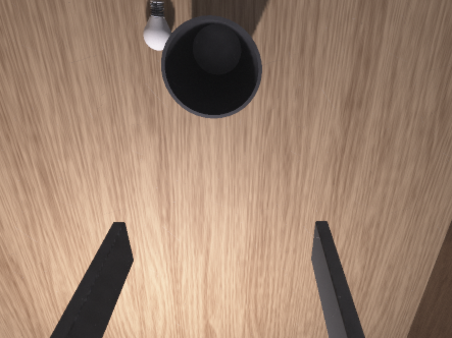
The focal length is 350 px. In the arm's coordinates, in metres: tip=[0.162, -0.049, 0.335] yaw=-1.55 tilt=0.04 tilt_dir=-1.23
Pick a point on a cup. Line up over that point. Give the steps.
Cup: pixel (211, 66)
Going straight down, the gripper lands at: (229, 72)
Offset right in the image ≈ -0.019 m
Offset up in the image ≈ 0.005 m
Image right, in the arm's axes = (cos(yaw), sin(yaw)) = (cos(-1.55), sin(-1.55)) = (0.021, -1.000)
Image up, in the arm's axes = (-sin(yaw), cos(yaw)) = (1.000, 0.021)
Move = offset right × image right + offset up × image up = -0.019 × (0.021, -1.000) + 0.005 × (1.000, 0.021) = (0.005, 0.019) m
Target = tip + move = (0.162, -0.049) + (0.005, 0.019) = (0.167, -0.030) m
Distance to move = √(0.005² + 0.019²) = 0.01965 m
Already lined up (within 0.02 m)? 0.01965 < 0.02, so yes
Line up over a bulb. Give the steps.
Bulb: pixel (156, 27)
Going straight down, the gripper lands at: (229, 72)
Offset right in the image ≈ -0.068 m
Offset up in the image ≈ 0.046 m
Image right, in the arm's axes = (cos(yaw), sin(yaw)) = (cos(-1.55), sin(-1.55)) = (0.021, -1.000)
Image up, in the arm's axes = (-sin(yaw), cos(yaw)) = (1.000, 0.021)
Move = offset right × image right + offset up × image up = -0.068 × (0.021, -1.000) + 0.046 × (1.000, 0.021) = (0.045, 0.069) m
Target = tip + move = (0.162, -0.049) + (0.045, 0.069) = (0.207, 0.020) m
Distance to move = √(0.045² + 0.069²) = 0.082 m
Already lined up (within 0.02 m)? 0.082 ≥ 0.02, so no
